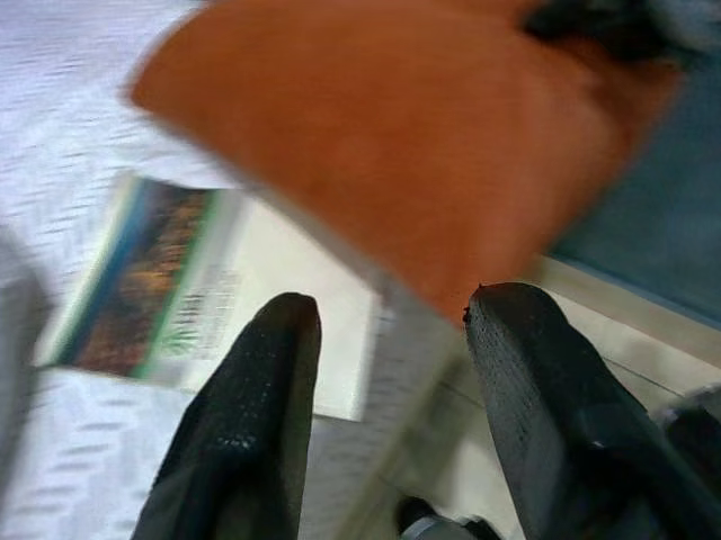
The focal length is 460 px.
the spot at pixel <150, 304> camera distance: 30.4 cm
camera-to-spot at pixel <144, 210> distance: 33.8 cm
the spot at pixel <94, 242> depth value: 33.2 cm
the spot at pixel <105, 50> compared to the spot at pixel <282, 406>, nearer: the spot at pixel <282, 406>
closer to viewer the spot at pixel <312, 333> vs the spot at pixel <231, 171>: the spot at pixel <312, 333>
